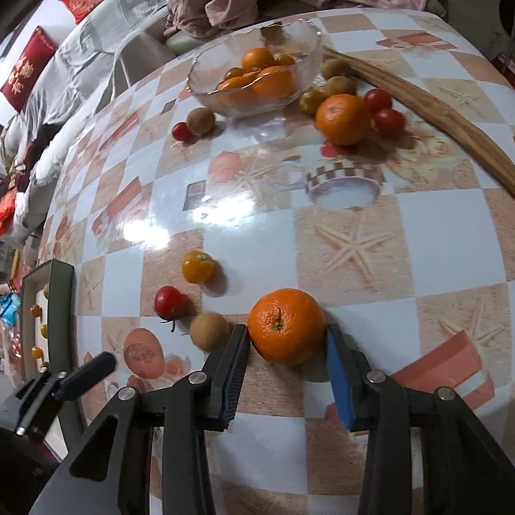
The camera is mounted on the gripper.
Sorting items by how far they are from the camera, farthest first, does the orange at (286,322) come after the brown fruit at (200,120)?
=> yes
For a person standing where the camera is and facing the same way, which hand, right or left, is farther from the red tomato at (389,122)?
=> left
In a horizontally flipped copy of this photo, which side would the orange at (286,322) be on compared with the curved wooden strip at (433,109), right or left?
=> right
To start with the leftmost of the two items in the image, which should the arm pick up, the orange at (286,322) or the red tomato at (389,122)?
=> the orange
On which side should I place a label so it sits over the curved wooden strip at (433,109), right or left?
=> right
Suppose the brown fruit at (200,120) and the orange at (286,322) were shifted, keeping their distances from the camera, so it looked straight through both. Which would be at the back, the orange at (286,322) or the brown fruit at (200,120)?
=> the brown fruit
